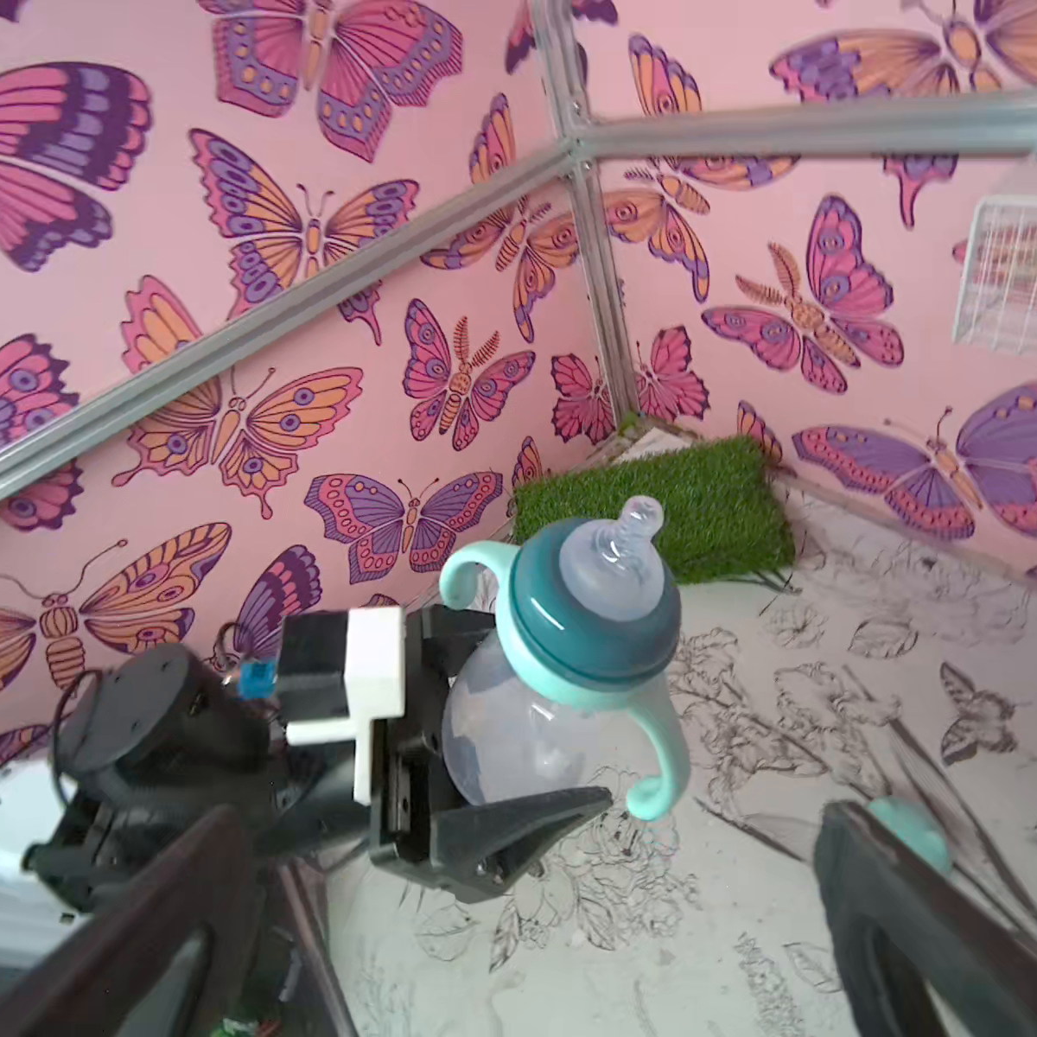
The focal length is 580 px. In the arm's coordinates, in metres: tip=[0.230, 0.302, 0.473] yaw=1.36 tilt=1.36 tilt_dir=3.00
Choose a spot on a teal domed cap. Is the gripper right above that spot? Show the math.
Teal domed cap: pixel (605, 653)
Where the gripper would land: below the picture
Gap right in the picture: about 0.006 m
Gap up in the picture: about 0.078 m
Picture right, in the arm's axes = (cos(yaw), sin(yaw)) = (cos(1.36), sin(1.36)) = (0.209, 0.978)
Picture up, in the arm's axes = (-sin(yaw), cos(yaw)) = (-0.978, 0.209)
Move = gap right * picture right + gap up * picture up = 0.006 * (0.209, 0.978) + 0.078 * (-0.978, 0.209) = (-0.075, 0.022) m
Target = tip + move = (0.230, 0.302) + (-0.075, 0.022) = (0.155, 0.324) m
Distance to move = sqrt((-0.075)^2 + 0.022^2) = 0.078 m
Lined up (within 0.02 m)? 0.078 >= 0.02, so no
